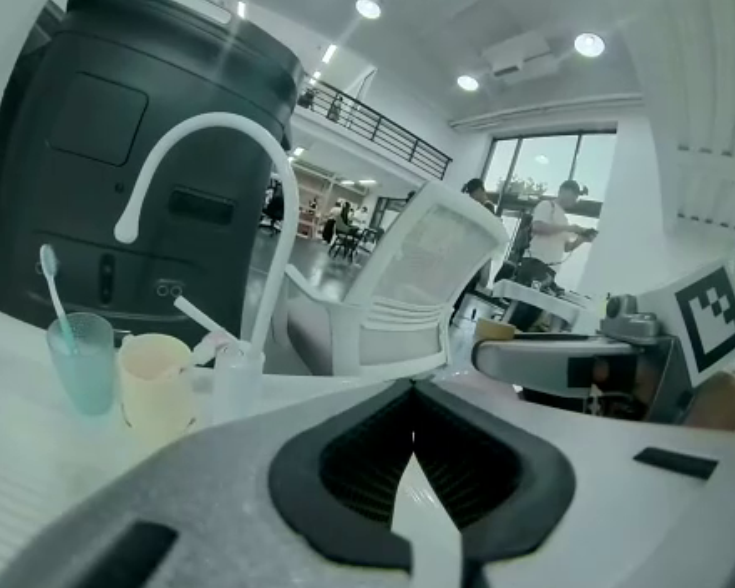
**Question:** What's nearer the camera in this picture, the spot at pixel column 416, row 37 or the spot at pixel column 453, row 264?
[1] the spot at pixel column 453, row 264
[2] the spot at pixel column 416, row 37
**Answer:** [1] the spot at pixel column 453, row 264

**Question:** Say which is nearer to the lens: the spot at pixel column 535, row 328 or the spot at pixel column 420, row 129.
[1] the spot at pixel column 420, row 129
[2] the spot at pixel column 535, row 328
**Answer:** [2] the spot at pixel column 535, row 328

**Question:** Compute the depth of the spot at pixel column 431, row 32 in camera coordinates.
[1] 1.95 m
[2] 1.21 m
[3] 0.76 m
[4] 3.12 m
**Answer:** [4] 3.12 m

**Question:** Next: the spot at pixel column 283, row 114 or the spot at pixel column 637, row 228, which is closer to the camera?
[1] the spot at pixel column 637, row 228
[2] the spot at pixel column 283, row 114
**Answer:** [2] the spot at pixel column 283, row 114

